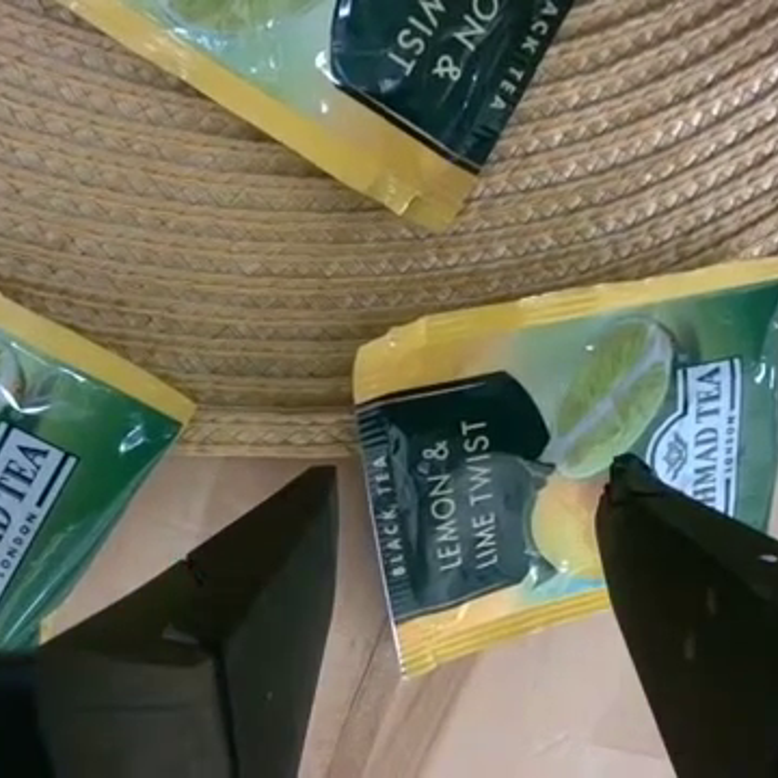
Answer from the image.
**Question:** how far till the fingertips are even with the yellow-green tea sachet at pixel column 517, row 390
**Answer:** I'd say 0.011 meters.

